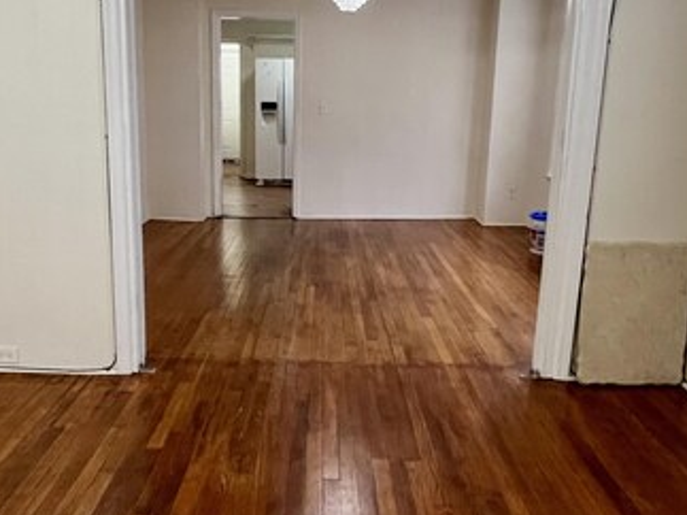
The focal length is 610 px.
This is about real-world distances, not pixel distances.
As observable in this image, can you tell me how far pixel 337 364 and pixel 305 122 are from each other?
3.95 meters

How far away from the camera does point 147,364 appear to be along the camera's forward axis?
291 cm

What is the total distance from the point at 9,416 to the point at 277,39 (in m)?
7.37

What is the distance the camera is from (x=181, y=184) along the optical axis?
630 centimetres

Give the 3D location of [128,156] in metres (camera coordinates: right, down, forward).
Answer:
(-0.94, -0.44, 2.61)

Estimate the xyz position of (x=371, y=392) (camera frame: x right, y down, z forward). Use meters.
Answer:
(0.12, 0.59, 2.71)

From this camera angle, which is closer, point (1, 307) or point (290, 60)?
point (1, 307)

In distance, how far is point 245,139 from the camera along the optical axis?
30.7 feet

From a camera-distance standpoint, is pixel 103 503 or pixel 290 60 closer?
pixel 103 503

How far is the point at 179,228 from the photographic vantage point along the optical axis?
235 inches

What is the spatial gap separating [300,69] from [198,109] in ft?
3.73

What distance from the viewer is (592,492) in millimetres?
2055

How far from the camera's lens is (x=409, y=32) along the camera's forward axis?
20.5 ft

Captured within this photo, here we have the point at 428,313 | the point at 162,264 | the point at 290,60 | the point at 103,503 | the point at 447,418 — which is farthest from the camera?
the point at 290,60

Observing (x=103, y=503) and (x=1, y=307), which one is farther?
(x=1, y=307)

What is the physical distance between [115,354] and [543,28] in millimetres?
5041

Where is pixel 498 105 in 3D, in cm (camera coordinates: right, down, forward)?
(155, -153, 607)

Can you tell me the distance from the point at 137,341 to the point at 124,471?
83 cm

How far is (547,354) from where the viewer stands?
286cm

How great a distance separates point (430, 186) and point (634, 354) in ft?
13.3

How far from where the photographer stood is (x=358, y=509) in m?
1.93

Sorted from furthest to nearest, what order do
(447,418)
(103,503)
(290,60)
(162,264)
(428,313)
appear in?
(290,60)
(162,264)
(428,313)
(447,418)
(103,503)

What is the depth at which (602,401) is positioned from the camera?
8.84 ft
